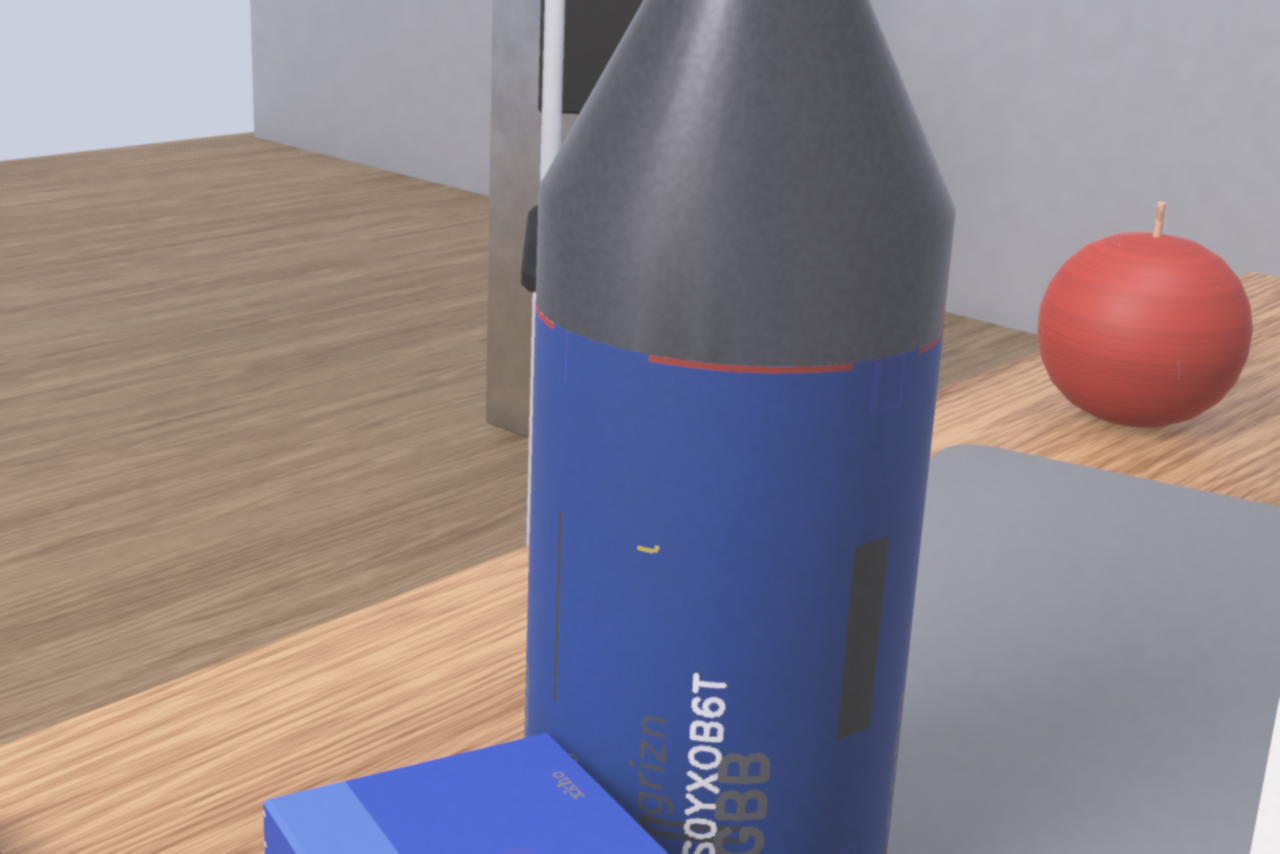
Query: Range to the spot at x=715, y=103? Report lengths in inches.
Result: 8.8 inches
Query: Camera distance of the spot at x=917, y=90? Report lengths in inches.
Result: 146.8 inches
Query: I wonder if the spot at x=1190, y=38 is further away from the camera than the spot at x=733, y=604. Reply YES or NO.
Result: YES
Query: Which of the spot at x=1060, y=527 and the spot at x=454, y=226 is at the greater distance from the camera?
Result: the spot at x=454, y=226
